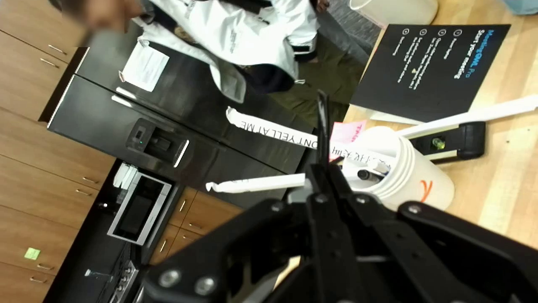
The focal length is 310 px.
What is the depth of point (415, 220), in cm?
11.3
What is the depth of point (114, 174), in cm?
257.6
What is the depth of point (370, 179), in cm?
30.7
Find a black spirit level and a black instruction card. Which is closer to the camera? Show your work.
Black spirit level: pixel (452, 141), depth ≈ 38.2 cm
Black instruction card: pixel (433, 62), depth ≈ 46.3 cm
Compare the depths: 38.2 < 46.3
Closer: black spirit level
